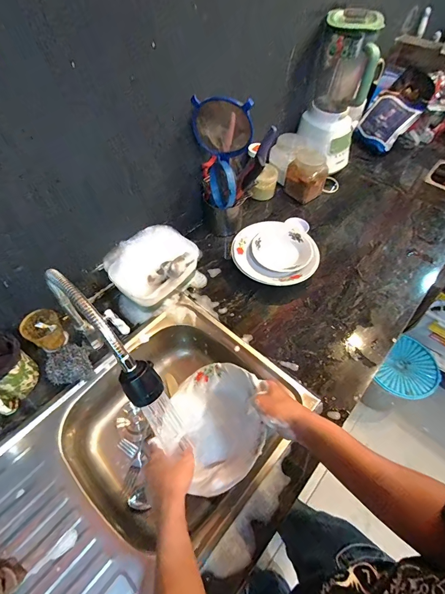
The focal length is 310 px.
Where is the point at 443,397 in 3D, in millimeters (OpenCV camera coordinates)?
(1096, 496, 1543)

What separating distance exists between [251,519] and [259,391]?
0.21 meters

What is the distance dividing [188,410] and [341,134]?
2.989 ft

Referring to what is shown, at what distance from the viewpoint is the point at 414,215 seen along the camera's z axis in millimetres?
947

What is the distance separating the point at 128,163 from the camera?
2.124ft

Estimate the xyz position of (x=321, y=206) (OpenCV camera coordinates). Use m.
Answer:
(0.355, -0.322, 1.114)

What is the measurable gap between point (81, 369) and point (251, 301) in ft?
1.32

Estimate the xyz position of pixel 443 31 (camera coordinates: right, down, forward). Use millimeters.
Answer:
(992, -1195, 1401)

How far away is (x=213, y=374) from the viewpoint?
1.951 feet

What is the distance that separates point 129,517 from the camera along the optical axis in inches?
22.99

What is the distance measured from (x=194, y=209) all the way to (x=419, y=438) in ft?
4.67

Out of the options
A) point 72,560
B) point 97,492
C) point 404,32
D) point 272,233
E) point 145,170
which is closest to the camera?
point 72,560

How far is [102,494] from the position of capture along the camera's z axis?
1.961 ft

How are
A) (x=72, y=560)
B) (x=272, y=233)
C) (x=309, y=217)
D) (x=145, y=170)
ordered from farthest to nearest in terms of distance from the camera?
(x=309, y=217), (x=272, y=233), (x=145, y=170), (x=72, y=560)

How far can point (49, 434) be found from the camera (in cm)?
57.2

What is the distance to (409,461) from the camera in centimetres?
138.4

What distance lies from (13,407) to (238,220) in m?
0.69

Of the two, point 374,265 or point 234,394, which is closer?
point 234,394

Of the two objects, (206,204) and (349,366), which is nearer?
(349,366)

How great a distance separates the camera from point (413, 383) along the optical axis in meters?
1.30

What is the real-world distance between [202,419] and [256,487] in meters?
0.15

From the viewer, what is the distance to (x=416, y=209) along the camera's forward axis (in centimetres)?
96.5

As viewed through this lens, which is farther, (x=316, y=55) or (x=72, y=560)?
(x=316, y=55)
